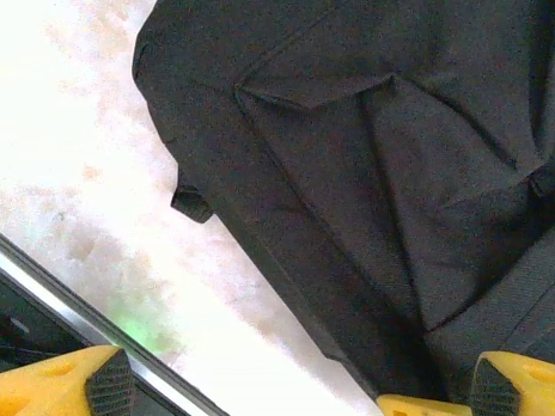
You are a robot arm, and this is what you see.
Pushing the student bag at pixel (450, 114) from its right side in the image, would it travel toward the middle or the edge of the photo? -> the middle
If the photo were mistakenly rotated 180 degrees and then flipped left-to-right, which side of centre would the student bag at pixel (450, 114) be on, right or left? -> right
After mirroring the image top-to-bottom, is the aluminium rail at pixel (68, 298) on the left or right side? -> left
